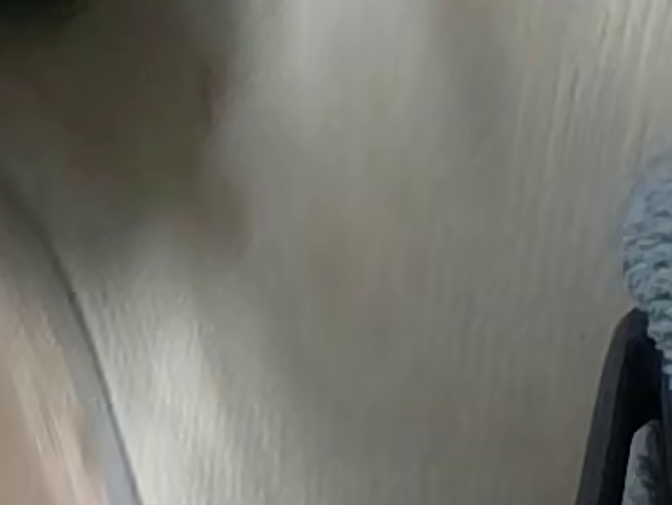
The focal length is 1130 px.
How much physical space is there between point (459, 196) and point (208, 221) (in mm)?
72

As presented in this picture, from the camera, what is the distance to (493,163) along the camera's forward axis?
25.9cm

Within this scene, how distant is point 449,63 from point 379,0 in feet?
0.070

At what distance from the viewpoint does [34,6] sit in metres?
0.308

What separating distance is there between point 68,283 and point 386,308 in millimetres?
97

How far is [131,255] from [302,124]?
2.63 inches

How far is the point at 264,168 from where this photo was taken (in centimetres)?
29.3

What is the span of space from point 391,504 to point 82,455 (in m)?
0.088

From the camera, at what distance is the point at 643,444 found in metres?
0.111

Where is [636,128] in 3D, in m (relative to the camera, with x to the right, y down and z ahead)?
(0.064, -0.027, 0.239)

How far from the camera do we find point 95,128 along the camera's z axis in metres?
0.317

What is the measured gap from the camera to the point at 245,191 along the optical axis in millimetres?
298

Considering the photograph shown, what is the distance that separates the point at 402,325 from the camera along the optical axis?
28.1 cm

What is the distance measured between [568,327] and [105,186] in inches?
5.11

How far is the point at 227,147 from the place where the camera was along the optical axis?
298 millimetres

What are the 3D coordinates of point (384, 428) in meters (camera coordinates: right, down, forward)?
(0.013, 0.045, 0.291)

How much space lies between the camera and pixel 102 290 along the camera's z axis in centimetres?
32.9

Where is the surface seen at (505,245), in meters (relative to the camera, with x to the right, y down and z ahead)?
(0.039, -0.001, 0.263)
